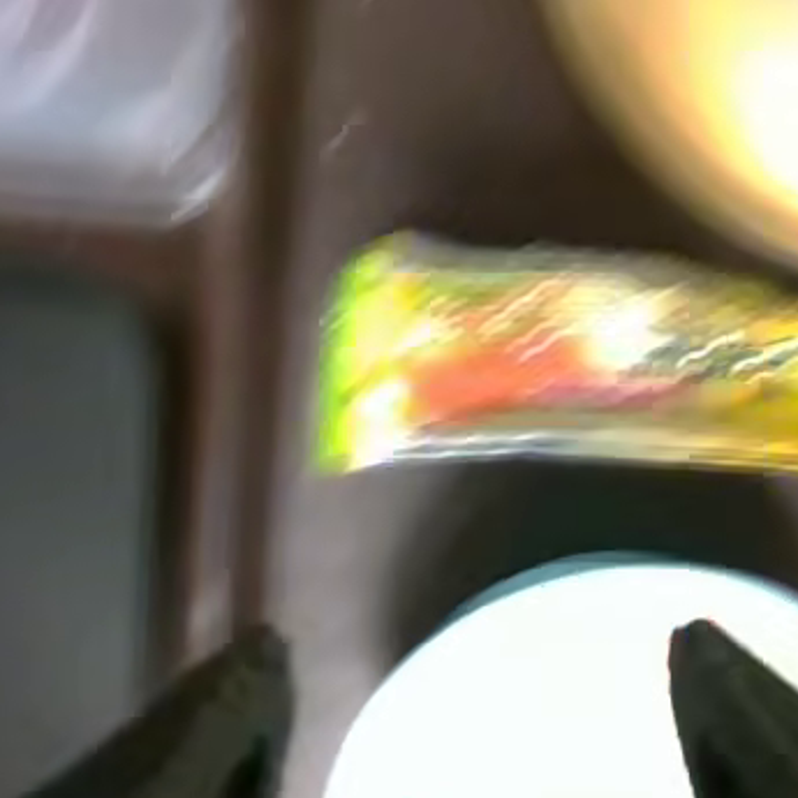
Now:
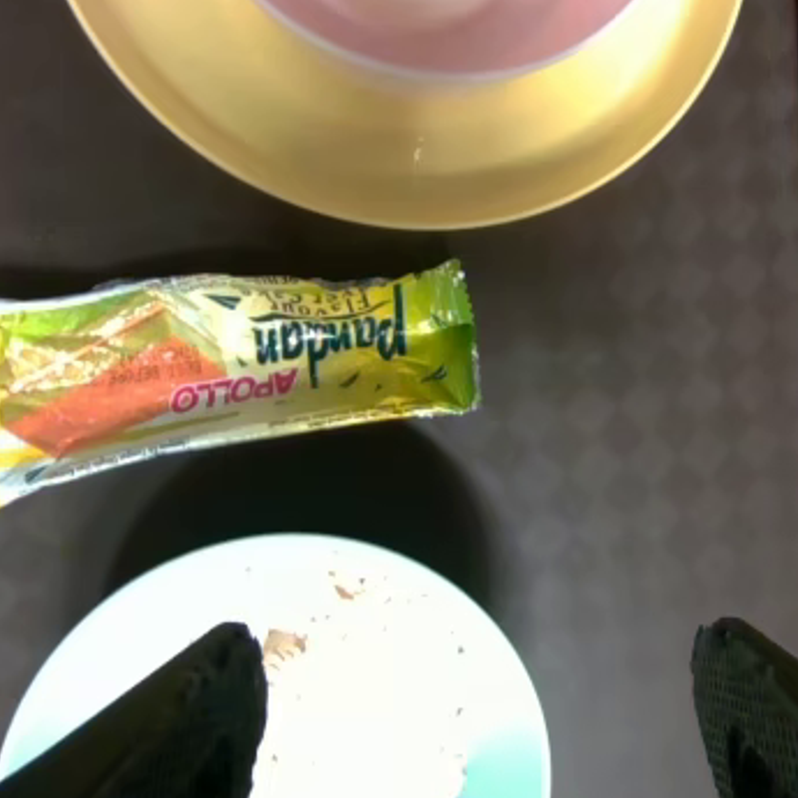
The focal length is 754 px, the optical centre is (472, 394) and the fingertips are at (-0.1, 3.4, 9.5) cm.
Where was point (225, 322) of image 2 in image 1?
[622, 323]
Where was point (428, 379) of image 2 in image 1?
out of view
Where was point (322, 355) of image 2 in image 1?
[717, 377]
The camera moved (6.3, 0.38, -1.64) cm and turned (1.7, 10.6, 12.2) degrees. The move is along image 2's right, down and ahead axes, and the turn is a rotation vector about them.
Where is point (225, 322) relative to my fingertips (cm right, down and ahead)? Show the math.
Match in image 1: (622, 323)
Lens distortion: small
With the camera's turn undone = (622, 323) rotated by (-1.7, -10.6, -12.2) degrees = (466, 332)
Disparity in x = 466 - 225 = 241 px
Pixels from centre = 466 - 472 = -6 px
Depth = (focal length × move right - pixels from centre × move ahead) / disparity = (754 × 6.3 - (-6) × (-1.64)) / 241 = (4750.2 - 9.84) / 241 = 4740.36 / 241 = 19.7 cm
Right of the camera = (x - centre x) × depth / focal length = (225 - 472) × 19.7 / 754 = -6.5 cm
Down from the camera = (y - centre y) × depth / focal length = (322 - 394) × 19.7 / 754 = -1.9 cm
From the fingertips = (right, down, depth) - fingertips = (-6.5, -1.9, 19.7) - (-0.1, 3.4, 9.5) = (-6.4, -5.3, 10.2) cm
Between the fingers? no
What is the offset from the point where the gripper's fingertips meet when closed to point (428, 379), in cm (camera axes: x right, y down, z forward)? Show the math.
Match in image 1: out of view, so can't triangulate
Depth ≈ 20.2 cm
Right of the camera = (x - centre x) × depth / focal length = (428 - 472) × 20.2 / 754 = -1.2 cm
Down from the camera = (y - centre y) × depth / focal length = (379 - 394) × 20.2 / 754 = -0.4 cm
From the fingertips = (right, down, depth) - fingertips = (-1.2, -0.4, 20.2) - (-0.1, 3.4, 9.5) = (-1.1, -3.8, 10.7) cm
Between the fingers? no
